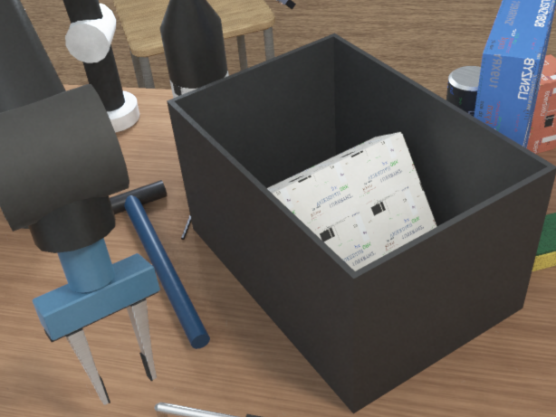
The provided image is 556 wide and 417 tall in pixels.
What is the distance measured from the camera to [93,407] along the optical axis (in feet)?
2.69

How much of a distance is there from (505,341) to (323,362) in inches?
8.80

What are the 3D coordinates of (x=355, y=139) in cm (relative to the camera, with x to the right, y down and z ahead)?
(11.2, -10.0, 105.1)

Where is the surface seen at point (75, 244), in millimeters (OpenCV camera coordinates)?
(-163, 29, 571)

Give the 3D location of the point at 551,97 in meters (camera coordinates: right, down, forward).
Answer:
(0.391, -0.159, 1.049)

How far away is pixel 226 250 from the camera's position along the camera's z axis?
0.94 meters

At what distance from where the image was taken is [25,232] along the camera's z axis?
1.06 metres

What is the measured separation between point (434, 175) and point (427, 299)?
22.7 cm

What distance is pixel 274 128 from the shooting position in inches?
40.06

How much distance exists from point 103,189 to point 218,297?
401 millimetres

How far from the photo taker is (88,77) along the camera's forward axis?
1.20 metres

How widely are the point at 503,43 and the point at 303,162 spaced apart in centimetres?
37.4

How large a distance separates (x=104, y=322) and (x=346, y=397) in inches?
13.08

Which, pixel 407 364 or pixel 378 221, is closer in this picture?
pixel 407 364

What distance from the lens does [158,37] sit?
2092mm

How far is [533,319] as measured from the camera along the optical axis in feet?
2.87

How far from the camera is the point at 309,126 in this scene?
105.3 cm

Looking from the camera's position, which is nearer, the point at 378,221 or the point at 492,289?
the point at 492,289

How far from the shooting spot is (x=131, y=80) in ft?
9.27

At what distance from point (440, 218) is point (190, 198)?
13.26 inches
